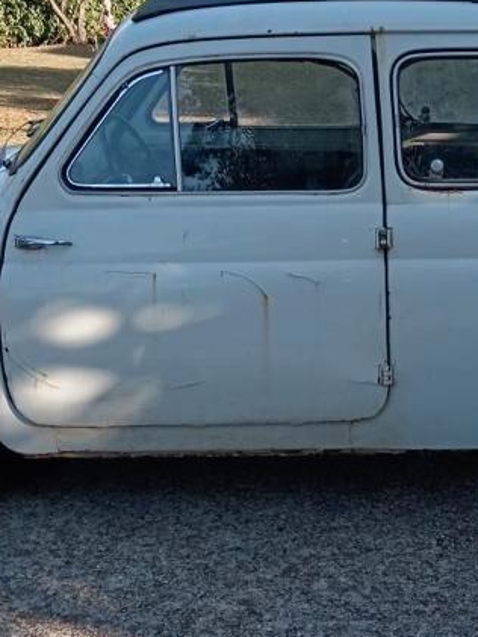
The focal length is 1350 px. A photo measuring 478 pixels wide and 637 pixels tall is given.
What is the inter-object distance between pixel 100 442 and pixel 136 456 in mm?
161

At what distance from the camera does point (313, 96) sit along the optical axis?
4647 mm

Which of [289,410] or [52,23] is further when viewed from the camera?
[52,23]

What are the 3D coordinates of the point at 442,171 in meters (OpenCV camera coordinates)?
(0.70, -0.51, 4.61)

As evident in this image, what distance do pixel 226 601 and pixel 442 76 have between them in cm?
190

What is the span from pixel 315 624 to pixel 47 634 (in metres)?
0.81

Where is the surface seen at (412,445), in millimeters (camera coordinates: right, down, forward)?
(608, 445, 4719)

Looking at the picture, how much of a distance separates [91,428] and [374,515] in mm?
1088

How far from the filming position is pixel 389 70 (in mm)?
4602

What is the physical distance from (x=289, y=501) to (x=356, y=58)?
5.55 feet

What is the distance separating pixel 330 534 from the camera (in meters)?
4.83

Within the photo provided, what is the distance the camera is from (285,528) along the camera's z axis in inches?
193

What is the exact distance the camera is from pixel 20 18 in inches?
1287

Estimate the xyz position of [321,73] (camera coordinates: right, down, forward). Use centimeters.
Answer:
(29, -85, 465)

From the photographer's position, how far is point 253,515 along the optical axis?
5027 millimetres

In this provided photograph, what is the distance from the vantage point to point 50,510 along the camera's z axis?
202 inches

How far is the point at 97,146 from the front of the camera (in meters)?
4.71

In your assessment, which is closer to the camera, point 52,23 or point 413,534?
point 413,534

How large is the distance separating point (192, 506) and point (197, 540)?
319 mm

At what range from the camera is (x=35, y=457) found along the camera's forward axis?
514cm
